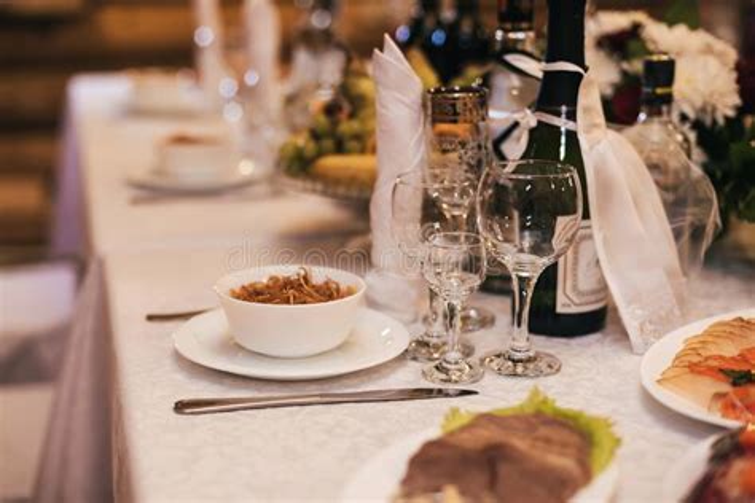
### For this image, is the camera closer to the point at (x=518, y=428) or not, when compared with the white ribbon bow on bottle at (x=621, y=218)?
Yes

### How far from the camera would you say the wine glass at (x=528, y=242) is?
1.22 m

### If I'm looking through this camera, how far away is the white cloth napkin at (x=389, y=166)?
1.38 m

### Report the depth value at the silver knife at (x=311, y=398).
1.19 m

### does the point at (x=537, y=311) sit closer to the lens than the point at (x=69, y=384) does
Yes

### So is the white dinner plate at (x=330, y=363) further from the camera than 1.7 m, would you say?
No

### The white dinner plate at (x=330, y=363) to the silver knife at (x=311, y=398), how far?
0.05 m

